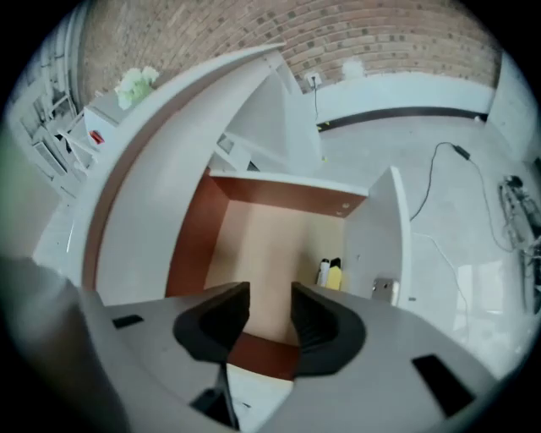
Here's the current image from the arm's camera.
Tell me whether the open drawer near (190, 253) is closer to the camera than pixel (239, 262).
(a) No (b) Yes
b
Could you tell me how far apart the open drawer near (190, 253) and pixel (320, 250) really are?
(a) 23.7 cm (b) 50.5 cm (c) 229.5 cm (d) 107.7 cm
a
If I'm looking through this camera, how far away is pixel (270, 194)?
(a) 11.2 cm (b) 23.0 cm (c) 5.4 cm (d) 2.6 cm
b
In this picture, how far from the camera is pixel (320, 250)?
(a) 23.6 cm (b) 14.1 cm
a
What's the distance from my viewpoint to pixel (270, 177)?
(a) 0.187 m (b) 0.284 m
a
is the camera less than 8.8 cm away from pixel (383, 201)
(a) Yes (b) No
b
